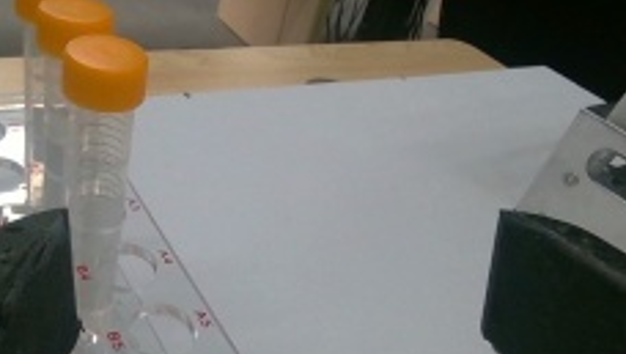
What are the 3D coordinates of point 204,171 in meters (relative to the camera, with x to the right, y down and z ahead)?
(-0.060, -0.003, 0.325)

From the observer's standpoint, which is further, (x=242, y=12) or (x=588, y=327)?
(x=242, y=12)

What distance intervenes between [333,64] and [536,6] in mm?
907

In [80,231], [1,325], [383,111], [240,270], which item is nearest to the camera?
[1,325]

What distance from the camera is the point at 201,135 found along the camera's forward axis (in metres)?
0.353

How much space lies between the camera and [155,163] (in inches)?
12.50

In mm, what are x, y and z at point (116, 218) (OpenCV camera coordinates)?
(-56, 12, 165)

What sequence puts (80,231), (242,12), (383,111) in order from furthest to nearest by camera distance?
(242,12) > (383,111) > (80,231)

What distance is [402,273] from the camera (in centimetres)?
30.4

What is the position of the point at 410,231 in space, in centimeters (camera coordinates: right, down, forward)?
(5.2, 3.1, 33.7)

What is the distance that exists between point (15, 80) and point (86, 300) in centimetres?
29.2

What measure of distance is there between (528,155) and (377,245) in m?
0.193

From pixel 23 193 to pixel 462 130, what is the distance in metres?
0.355

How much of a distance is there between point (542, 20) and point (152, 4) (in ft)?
4.915

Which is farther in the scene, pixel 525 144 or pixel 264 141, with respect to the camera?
pixel 525 144

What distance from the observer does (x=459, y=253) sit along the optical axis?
335mm

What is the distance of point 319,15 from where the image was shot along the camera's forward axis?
1.860 metres

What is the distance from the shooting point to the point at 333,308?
26.9 centimetres

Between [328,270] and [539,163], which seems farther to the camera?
[539,163]

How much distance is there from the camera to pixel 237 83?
46.9 cm

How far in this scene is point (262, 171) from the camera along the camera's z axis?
13.44 inches

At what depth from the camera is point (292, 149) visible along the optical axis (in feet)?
1.214

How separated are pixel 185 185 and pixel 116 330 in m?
0.175
